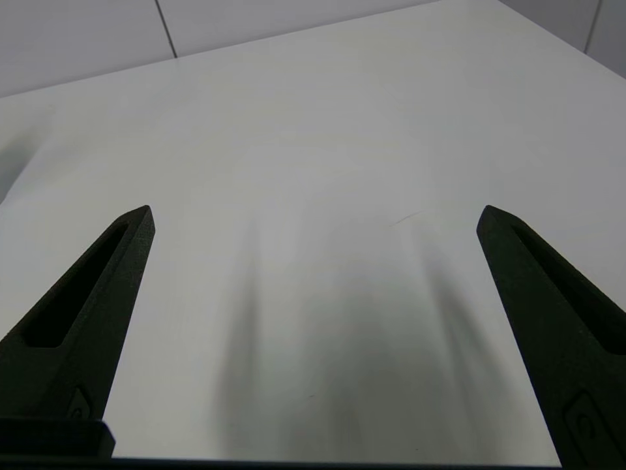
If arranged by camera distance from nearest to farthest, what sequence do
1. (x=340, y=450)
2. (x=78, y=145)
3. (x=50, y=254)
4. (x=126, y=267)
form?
(x=126, y=267)
(x=340, y=450)
(x=50, y=254)
(x=78, y=145)

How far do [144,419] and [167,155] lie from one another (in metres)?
0.243

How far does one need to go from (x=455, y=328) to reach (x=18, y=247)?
0.300 meters

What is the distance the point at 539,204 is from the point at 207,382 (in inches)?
8.94

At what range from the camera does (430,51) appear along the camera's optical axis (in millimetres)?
454

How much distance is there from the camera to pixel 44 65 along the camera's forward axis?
502 millimetres

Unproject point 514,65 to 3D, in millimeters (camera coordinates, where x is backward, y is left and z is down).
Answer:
(-413, -187, -159)

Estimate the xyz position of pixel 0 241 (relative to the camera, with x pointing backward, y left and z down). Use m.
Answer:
(-0.297, 0.237, 0.005)

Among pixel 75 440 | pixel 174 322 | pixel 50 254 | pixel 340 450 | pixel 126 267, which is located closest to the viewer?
pixel 75 440

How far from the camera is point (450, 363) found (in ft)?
0.676

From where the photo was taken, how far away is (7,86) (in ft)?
1.664

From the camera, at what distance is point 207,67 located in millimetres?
498

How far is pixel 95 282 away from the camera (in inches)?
3.75

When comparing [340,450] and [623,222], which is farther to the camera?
[623,222]

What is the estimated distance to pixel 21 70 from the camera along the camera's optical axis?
0.499 meters

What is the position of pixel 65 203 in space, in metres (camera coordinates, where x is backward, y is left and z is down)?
(-0.326, 0.203, -0.026)

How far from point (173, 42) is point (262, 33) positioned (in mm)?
116

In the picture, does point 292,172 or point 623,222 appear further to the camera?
point 292,172

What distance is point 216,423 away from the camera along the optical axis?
189 mm

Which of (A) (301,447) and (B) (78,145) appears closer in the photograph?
(A) (301,447)

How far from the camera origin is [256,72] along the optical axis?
47.1 centimetres

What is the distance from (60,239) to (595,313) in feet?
1.040

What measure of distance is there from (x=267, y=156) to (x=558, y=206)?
20.9 cm
